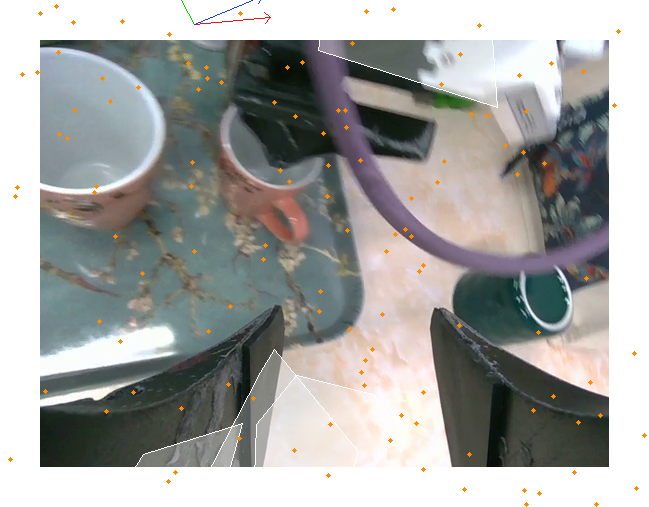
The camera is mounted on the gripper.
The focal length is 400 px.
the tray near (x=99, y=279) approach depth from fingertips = 8.9 cm.
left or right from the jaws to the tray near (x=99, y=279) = Left.
